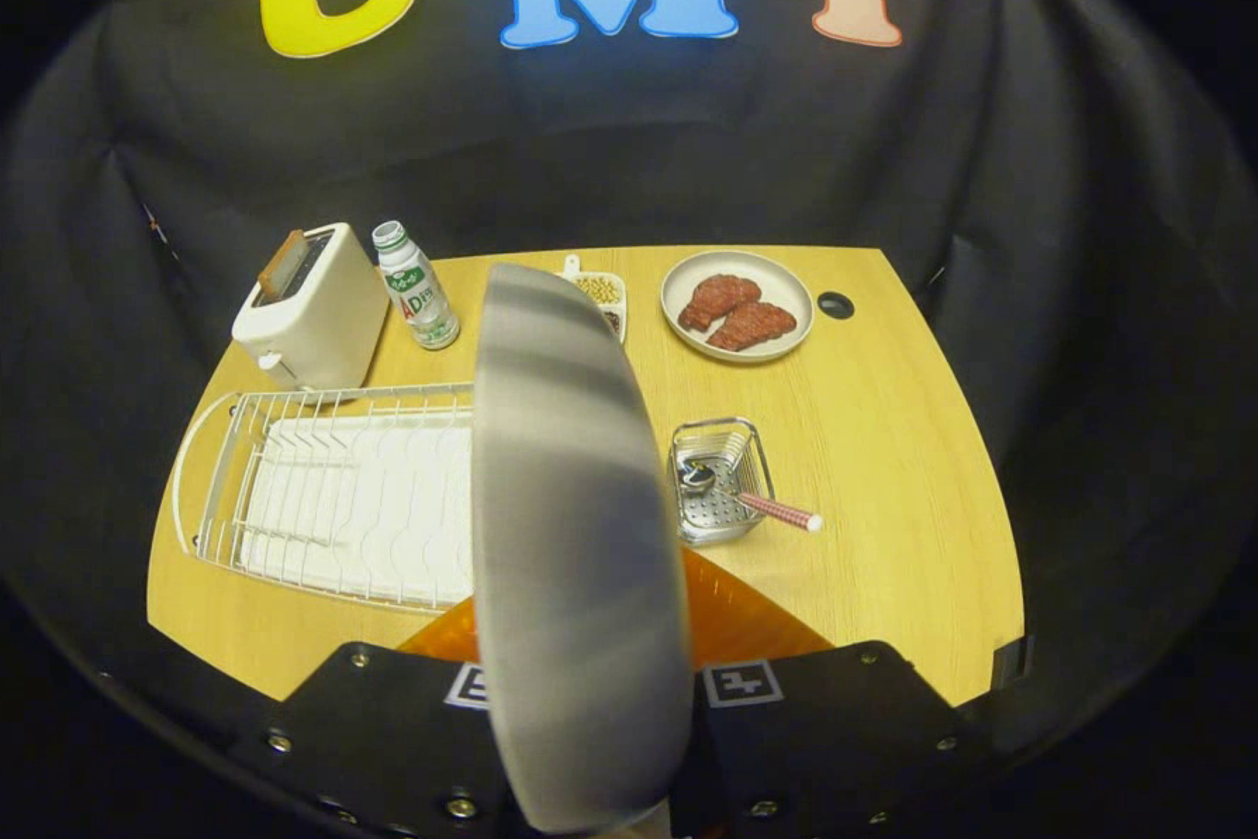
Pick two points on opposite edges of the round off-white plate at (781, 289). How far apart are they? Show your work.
True span ≈ 19.8 cm
Opposite edges: (660, 293), (813, 319)
Apparent span = √((813 − 660)² + (319 − 293)²) = 155 px
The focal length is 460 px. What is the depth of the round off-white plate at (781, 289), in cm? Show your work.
Distance from the camera = focal length × true span ÷ apparent span = 460 × 19.8 ÷ 155 = 58.8 cm
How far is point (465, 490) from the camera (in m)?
0.418
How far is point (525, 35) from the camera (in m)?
0.445
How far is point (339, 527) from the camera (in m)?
0.385
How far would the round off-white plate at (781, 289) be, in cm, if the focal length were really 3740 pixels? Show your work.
Distance from the camera = focal length × true span ÷ apparent span = 3740 × 19.8 ÷ 155 = 477.8 cm
